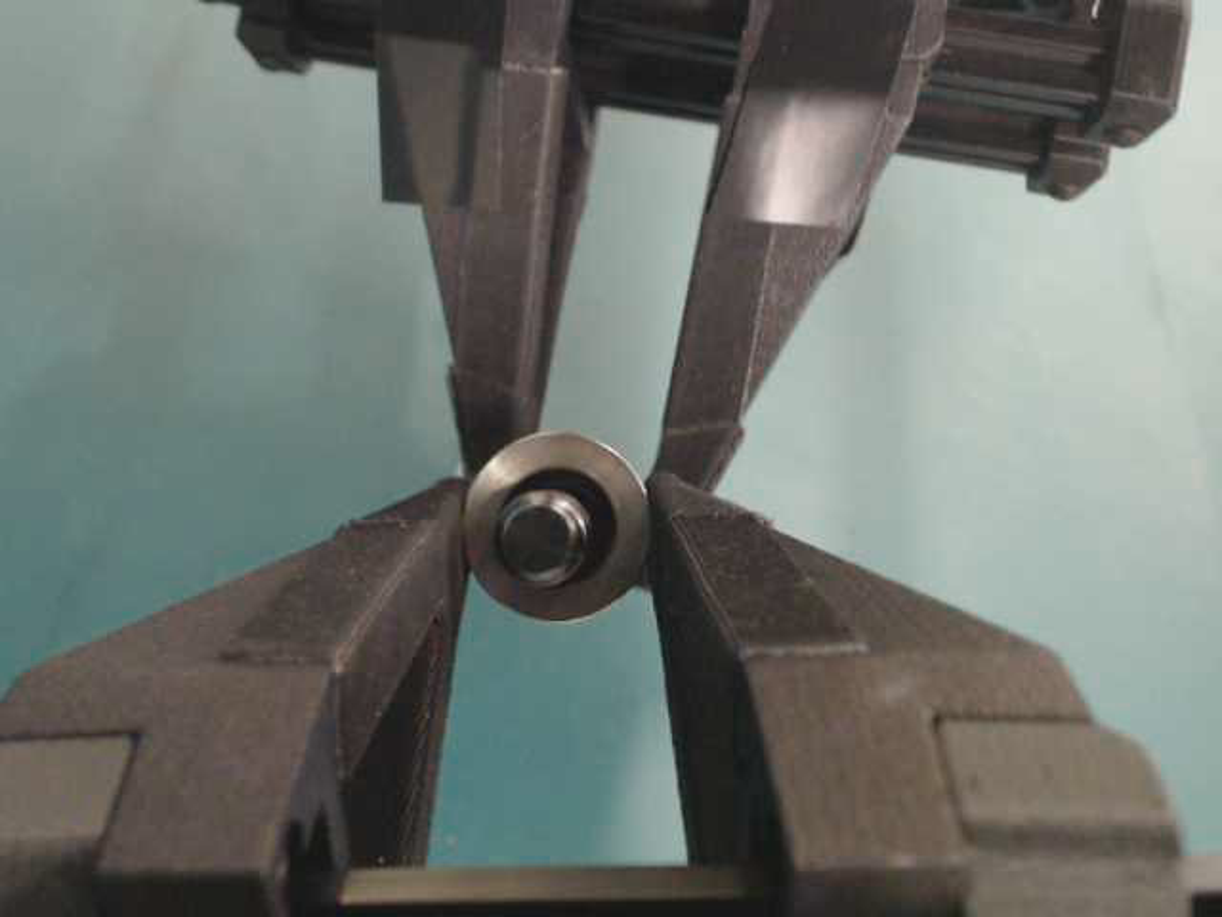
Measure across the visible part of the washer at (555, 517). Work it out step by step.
Physical size ≈ 2.3 cm
Endpoints: (555, 432), (555, 619)
Size in the image = 619 − 432 = 187 px
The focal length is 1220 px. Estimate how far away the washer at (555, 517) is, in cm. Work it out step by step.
Distance = focal length × physical size ÷ size in the image = 1220 × 2.3 ÷ 187 = 15.0 cm
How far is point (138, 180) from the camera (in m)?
0.265
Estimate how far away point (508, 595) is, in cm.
15.2
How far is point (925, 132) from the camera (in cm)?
15.0
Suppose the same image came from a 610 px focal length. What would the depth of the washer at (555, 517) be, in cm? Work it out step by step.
Distance = focal length × physical size ÷ size in the image = 610 × 2.3 ÷ 187 = 7.5 cm
